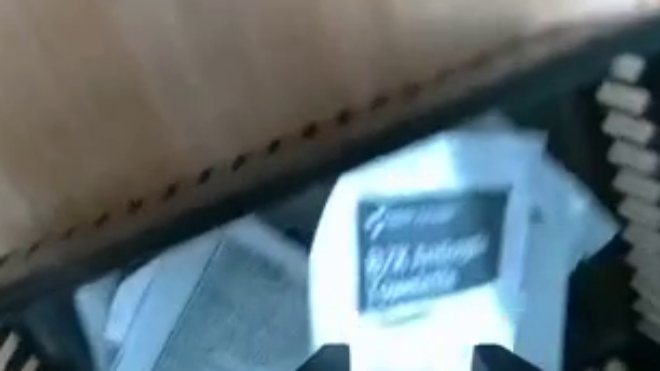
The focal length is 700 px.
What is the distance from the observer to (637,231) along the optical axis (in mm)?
151

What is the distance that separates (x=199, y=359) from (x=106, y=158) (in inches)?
1.65

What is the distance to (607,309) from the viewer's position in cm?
16.2

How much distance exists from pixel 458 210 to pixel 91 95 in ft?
0.234

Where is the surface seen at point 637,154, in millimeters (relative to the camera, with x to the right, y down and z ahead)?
(63, -6, 141)

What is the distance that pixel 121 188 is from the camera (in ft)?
0.447

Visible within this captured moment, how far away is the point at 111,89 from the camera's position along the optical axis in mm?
129

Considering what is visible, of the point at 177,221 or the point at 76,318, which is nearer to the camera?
the point at 177,221

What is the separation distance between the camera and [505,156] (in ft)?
0.452

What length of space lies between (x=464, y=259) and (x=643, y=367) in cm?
6.5

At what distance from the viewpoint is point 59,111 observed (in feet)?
0.423

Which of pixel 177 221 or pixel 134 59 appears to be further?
pixel 134 59

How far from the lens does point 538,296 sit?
14.5cm

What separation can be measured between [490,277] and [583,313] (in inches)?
1.41

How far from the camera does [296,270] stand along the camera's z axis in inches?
5.29

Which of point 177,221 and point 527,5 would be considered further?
point 527,5

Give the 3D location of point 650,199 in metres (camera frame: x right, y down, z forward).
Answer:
(0.066, 0.003, 0.143)

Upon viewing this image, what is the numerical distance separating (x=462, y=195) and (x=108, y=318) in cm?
7.1

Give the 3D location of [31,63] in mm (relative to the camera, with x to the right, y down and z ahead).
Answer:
(-52, -21, 125)

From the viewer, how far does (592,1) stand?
13.6cm
